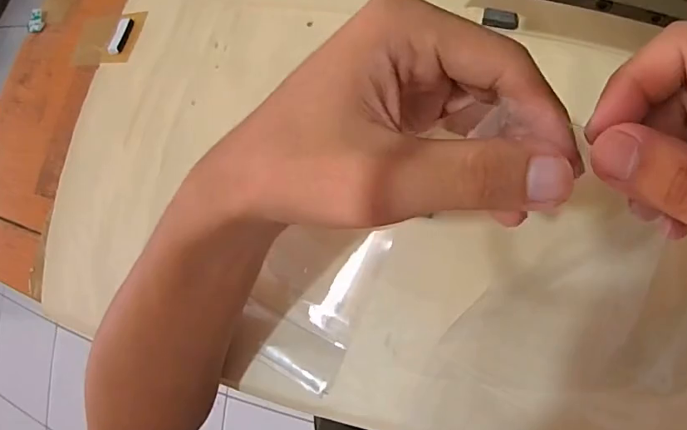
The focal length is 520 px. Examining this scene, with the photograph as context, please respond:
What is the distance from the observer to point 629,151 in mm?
126

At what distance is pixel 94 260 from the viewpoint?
1.117ft

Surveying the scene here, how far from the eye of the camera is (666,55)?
0.385 ft

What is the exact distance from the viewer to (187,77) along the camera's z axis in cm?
36.0

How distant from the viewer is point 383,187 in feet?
0.444

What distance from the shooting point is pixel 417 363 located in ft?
0.890

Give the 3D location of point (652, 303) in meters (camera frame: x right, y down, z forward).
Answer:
(0.166, 0.050, 0.243)

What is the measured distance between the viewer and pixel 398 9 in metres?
0.145

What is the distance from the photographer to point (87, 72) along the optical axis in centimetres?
39.8

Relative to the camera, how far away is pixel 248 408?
3.927 ft

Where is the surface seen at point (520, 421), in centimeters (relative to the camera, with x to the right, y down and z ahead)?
(9.0, 11.3, 25.2)
